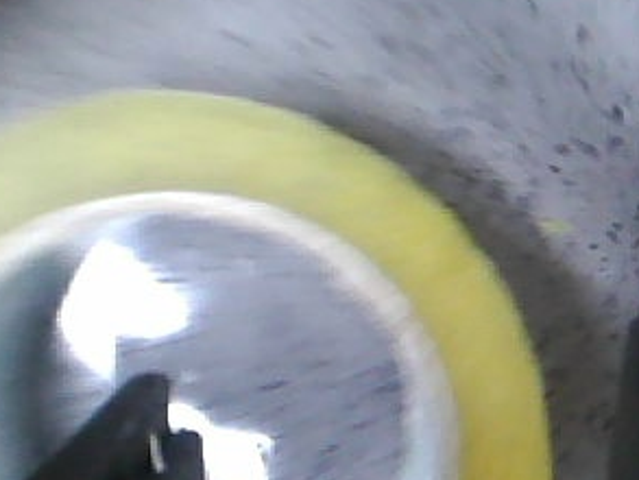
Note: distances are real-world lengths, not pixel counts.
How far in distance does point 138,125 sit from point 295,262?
0.194ft

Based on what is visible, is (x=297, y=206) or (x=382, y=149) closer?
(x=297, y=206)

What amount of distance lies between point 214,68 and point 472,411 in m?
0.084

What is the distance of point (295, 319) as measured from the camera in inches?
8.19

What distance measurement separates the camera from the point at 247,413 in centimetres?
21.0

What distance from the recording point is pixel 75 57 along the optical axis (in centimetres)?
20.3

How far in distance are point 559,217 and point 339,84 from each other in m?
0.050

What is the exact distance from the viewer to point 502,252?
207 mm

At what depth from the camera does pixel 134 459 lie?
0.316ft

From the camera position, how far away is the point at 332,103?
0.670 ft

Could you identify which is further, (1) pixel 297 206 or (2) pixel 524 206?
(2) pixel 524 206

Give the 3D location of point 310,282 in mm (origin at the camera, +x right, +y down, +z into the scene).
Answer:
(-2, 8, 207)

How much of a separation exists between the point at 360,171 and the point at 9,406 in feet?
0.289

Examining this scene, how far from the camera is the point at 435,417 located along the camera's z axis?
16.5cm

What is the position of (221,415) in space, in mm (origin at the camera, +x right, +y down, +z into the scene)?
(-18, 33, 210)

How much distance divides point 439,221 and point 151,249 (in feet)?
0.226

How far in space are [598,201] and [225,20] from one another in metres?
0.080

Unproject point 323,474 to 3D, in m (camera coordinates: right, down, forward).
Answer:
(0.001, 0.045, 0.211)

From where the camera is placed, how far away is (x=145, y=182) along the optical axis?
0.157 metres

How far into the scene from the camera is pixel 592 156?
20.5 cm
